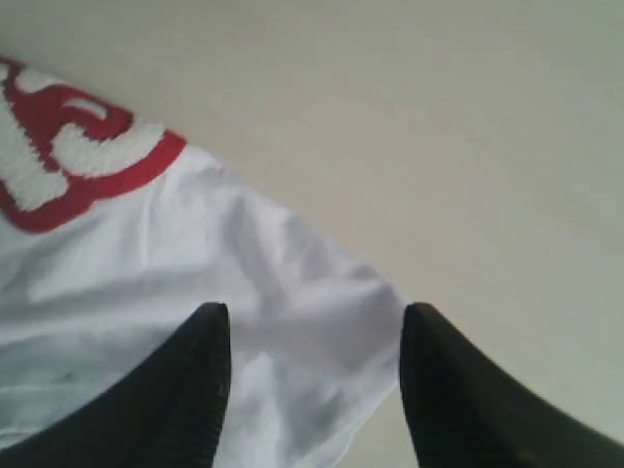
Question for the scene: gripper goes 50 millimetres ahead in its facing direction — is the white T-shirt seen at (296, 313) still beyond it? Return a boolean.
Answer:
True
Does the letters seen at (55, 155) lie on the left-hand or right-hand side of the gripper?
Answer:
Left
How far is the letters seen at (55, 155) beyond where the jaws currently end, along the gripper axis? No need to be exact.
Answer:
138 millimetres
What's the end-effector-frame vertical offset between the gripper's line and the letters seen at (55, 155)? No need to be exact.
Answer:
6 millimetres up
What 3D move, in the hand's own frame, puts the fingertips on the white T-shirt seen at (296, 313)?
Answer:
9 millimetres left, then 73 millimetres down, then 123 millimetres forward
